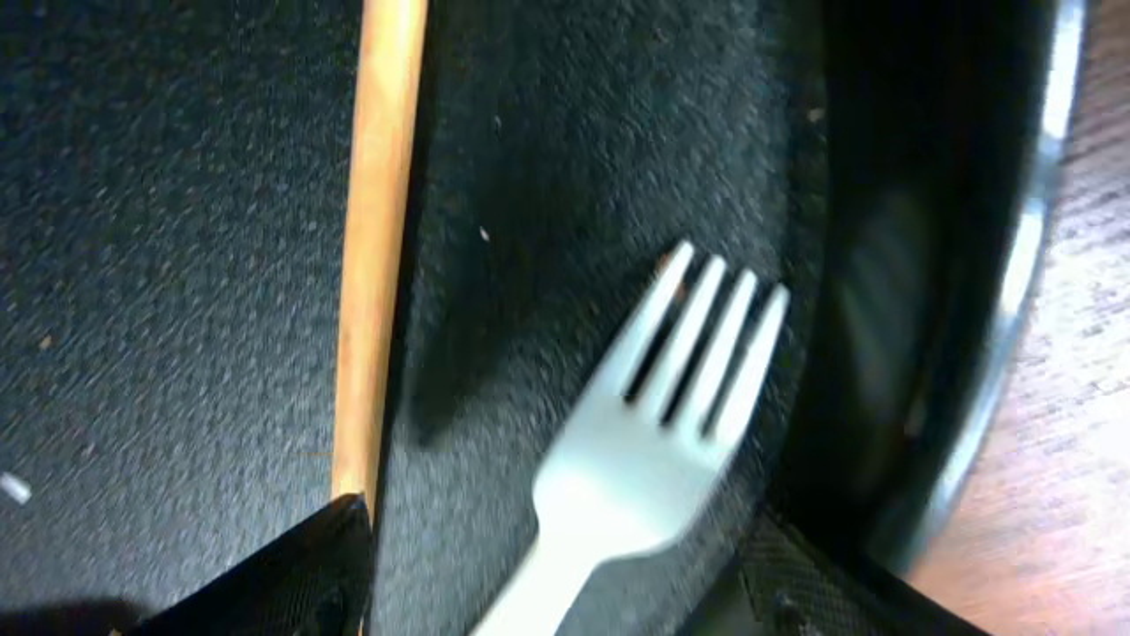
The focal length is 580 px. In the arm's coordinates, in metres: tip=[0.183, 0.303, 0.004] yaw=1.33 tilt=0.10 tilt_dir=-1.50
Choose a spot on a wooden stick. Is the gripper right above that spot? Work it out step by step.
Wooden stick: pixel (376, 248)
Going straight down, the gripper lands at: (560, 516)
Error right in the picture ~ -0.028 m
Error up in the picture ~ 0.045 m
Picture right, in the arm's axes = (cos(yaw), sin(yaw)) = (cos(1.33), sin(1.33)) = (0.238, 0.971)
Picture up, in the arm's axes = (-sin(yaw), cos(yaw)) = (-0.971, 0.238)
Move = error right * picture right + error up * picture up = -0.028 * (0.238, 0.971) + 0.045 * (-0.971, 0.238) = (-0.050, -0.016) m
Goal = tip + move = (0.183, 0.303) + (-0.050, -0.016) = (0.133, 0.287) m
Length of the move = sqrt((-0.050)**2 + (-0.016)**2) = 0.052 m
Lined up (within 0.02 m)? 0.052 >= 0.02, so no
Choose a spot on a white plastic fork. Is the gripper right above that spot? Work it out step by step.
White plastic fork: pixel (661, 398)
Going straight down, the gripper lands at: (560, 516)
Error right in the picture ~ 0.015 m
Error up in the picture ~ 0.022 m
Picture right, in the arm's axes = (cos(yaw), sin(yaw)) = (cos(1.33), sin(1.33)) = (0.238, 0.971)
Picture up, in the arm's axes = (-sin(yaw), cos(yaw)) = (-0.971, 0.238)
Move = error right * picture right + error up * picture up = 0.015 * (0.238, 0.971) + 0.022 * (-0.971, 0.238) = (-0.018, 0.020) m
Goal = tip + move = (0.183, 0.303) + (-0.018, 0.020) = (0.165, 0.323) m
Length of the move = sqrt((-0.018)**2 + 0.020**2) = 0.027 m
Lined up (within 0.02 m)? 0.027 >= 0.02, so no
